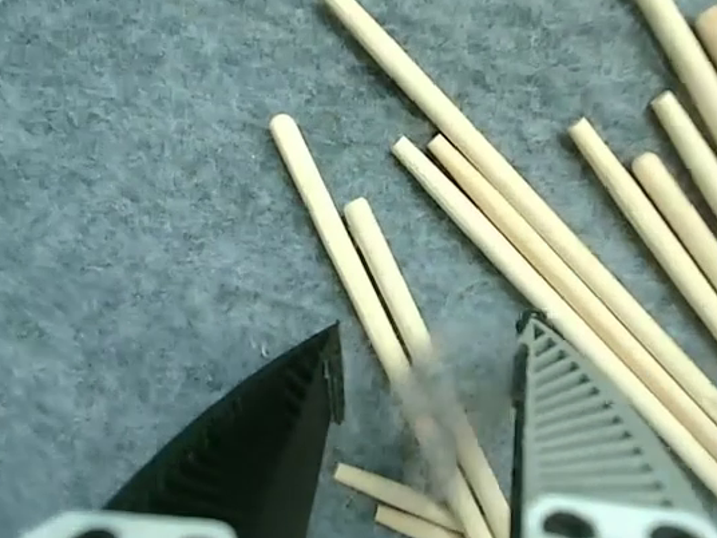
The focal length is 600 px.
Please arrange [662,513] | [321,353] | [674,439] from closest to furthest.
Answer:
[662,513]
[321,353]
[674,439]

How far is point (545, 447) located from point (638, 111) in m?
0.078

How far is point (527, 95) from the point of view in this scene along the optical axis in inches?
5.03

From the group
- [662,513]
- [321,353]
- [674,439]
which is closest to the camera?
[662,513]

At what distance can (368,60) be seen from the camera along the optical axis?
0.128 metres

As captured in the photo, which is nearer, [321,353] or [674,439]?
[321,353]

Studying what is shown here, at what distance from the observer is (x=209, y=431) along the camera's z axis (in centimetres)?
10.0

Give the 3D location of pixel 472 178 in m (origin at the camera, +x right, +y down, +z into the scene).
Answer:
(0.024, -0.019, 0.127)

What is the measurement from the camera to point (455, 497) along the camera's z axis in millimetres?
148

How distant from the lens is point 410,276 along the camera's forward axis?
5.42 inches

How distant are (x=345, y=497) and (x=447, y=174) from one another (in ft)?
0.272

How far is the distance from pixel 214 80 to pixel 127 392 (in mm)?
76

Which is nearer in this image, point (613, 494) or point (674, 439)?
point (613, 494)

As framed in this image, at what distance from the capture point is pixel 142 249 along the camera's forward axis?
0.457 feet

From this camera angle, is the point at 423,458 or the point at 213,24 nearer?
the point at 213,24

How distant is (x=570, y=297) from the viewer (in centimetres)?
13.3

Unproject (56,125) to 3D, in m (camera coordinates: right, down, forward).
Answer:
(-0.066, -0.032, 0.134)

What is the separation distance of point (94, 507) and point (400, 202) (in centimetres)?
10.8

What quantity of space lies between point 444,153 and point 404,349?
46mm

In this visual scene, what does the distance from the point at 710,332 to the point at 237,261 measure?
0.360 feet

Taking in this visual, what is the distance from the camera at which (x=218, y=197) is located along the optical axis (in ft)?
0.445

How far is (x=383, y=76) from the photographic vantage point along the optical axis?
12.8 cm

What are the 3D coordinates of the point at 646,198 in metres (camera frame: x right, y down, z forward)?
(0.063, -0.015, 0.131)
